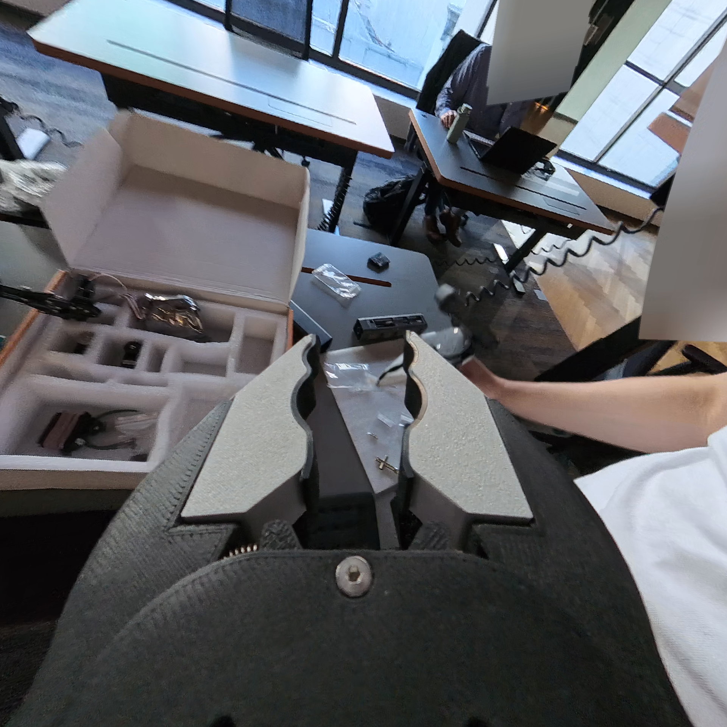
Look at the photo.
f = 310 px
1. Report the depth value at the grey mat near column 354, row 417.
55.9 cm
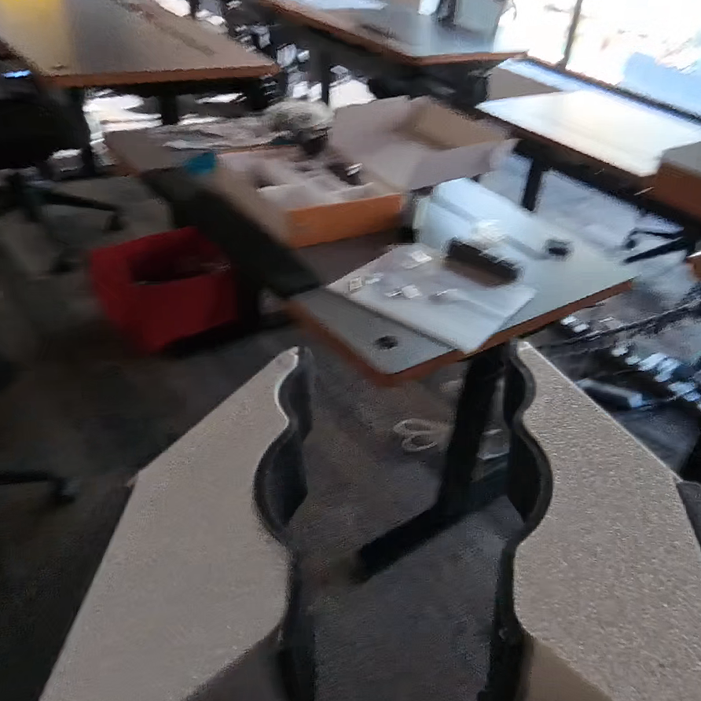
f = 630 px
2. Report the depth value at the small dark desk near column 392, row 346.
109.6 cm
